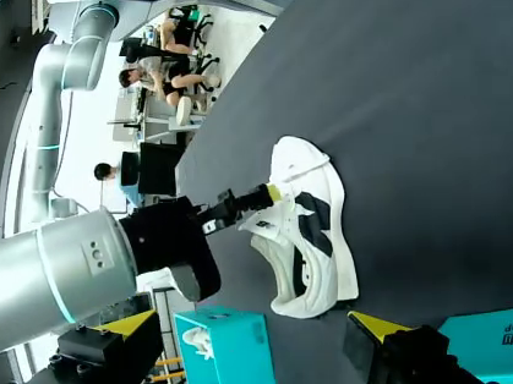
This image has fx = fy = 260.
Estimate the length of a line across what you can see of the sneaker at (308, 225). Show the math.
Physical span ≈ 12.9 cm
Edge pixels: (253, 233), (340, 221)
Apparent span = √((340 - 253)² + (233 - 221)²) = 88 px
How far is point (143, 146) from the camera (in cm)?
199.5
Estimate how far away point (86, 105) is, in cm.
306.4
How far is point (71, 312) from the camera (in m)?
0.171
